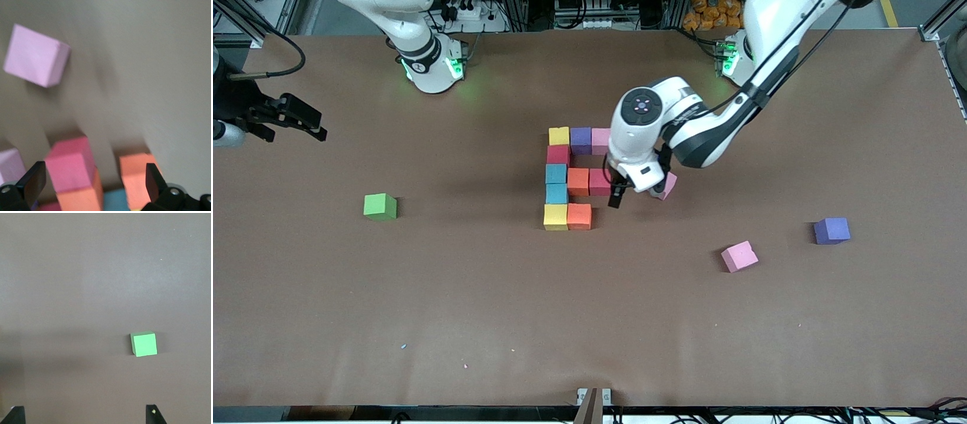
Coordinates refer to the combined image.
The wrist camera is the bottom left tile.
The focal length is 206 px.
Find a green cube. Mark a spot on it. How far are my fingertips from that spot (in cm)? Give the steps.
Where the fingertips would meet: at (86, 407), depth ≈ 16.4 cm
Green cube: at (143, 344), depth ≈ 56.5 cm
Ahead = object depth − fingertip depth = 56.5 − 16.4 = 40.1 cm
Right of the fingertips ≈ 13.1 cm
Down from the fingertips ≈ -2.8 cm
Total distance = √(ahead² + right² + down²) = √(40.1² + 13.1² + (-2.8)²) = 42.3 cm
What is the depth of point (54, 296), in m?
0.611
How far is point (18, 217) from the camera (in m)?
0.577
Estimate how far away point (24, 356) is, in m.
0.645
